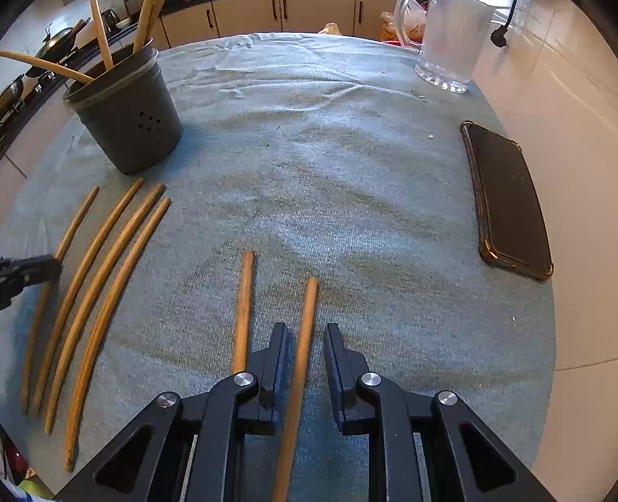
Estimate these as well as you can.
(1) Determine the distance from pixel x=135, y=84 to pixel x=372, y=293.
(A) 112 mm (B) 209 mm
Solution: B
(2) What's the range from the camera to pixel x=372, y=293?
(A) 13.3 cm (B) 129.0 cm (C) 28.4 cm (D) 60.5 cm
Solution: A
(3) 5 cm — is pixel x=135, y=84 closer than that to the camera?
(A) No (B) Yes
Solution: A
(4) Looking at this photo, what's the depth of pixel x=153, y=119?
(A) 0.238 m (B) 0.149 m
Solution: B
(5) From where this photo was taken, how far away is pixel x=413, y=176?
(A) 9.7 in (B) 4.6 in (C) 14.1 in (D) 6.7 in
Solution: D
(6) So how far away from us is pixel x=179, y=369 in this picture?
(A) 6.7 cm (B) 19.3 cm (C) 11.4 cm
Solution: C
